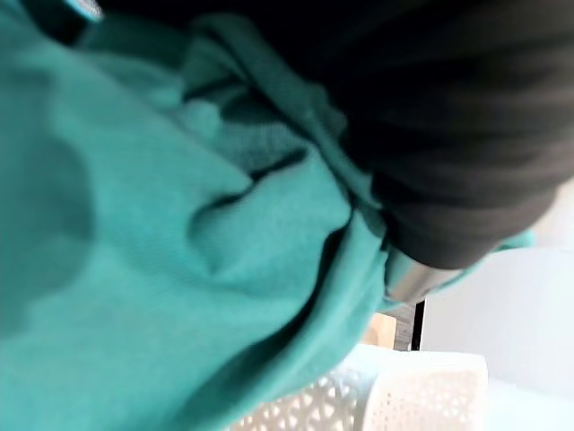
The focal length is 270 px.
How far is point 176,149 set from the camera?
0.062 meters

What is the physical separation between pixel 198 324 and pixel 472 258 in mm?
84

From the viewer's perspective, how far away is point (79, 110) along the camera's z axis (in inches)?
2.19

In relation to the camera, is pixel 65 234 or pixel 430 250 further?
pixel 430 250

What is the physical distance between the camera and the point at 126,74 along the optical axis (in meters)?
0.065

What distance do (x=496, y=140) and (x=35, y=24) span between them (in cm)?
10.9

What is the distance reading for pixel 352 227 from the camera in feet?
0.248

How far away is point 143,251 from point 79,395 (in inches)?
1.44

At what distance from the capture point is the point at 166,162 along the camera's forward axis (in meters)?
0.061

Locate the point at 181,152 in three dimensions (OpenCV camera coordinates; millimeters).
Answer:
(-26, -16, 62)

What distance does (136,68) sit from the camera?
0.218 feet

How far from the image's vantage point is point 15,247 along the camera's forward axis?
0.175 feet

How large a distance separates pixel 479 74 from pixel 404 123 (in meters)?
0.017

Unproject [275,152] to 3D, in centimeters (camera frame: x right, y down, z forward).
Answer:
(-0.5, -1.8, 6.9)

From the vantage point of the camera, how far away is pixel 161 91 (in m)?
0.067

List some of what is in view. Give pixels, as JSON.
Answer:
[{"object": "teal cloth", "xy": [179, 233]}]

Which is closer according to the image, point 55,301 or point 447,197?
point 55,301
